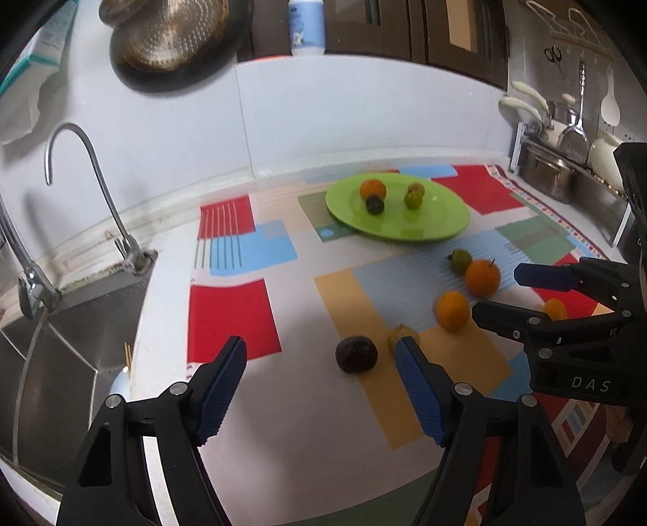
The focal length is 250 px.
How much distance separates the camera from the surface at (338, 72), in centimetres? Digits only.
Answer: 31.5
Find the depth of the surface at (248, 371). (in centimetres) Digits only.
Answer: 18.6
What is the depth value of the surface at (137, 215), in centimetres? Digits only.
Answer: 34.9
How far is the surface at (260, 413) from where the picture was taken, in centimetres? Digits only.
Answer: 16.0
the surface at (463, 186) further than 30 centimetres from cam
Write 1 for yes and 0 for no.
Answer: 1
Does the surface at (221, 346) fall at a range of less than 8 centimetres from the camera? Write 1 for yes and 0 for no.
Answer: 0
